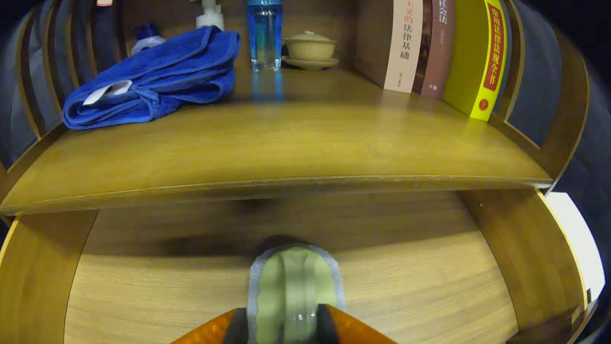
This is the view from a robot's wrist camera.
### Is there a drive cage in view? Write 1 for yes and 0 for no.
0

### Report the depth value at the point at 462,172.
The point at 462,172 is at a depth of 0.14m.

### Does this frame include the folded blue towel? Write 1 for yes and 0 for no.
1

### How far is the point at 325,278 from me, looking through this camera?
The photo places the point at 325,278 at a depth of 0.16m.

